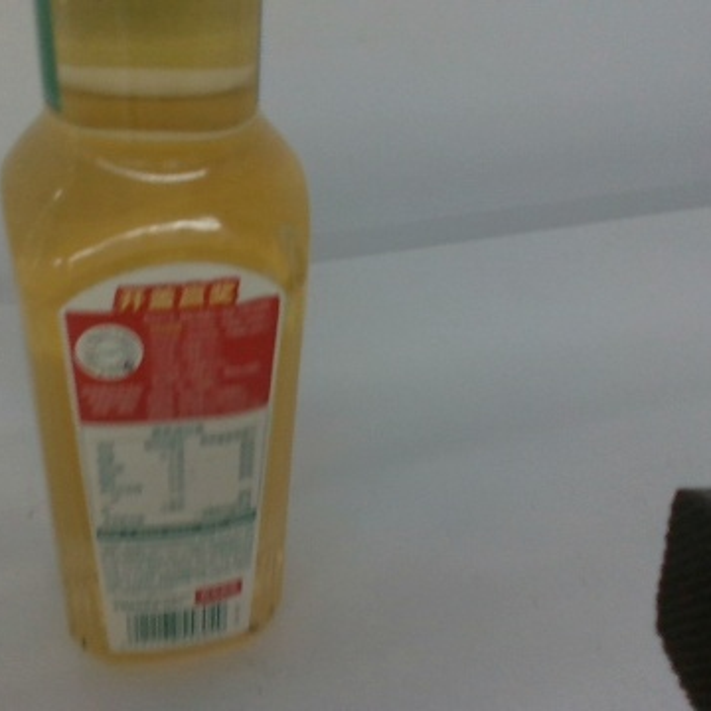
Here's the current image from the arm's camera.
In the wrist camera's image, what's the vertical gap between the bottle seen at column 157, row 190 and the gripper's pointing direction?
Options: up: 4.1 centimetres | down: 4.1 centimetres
up: 4.1 centimetres
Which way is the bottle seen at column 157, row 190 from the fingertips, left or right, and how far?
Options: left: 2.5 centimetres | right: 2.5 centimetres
left: 2.5 centimetres
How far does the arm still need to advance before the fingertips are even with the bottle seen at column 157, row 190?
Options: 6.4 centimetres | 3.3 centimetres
6.4 centimetres
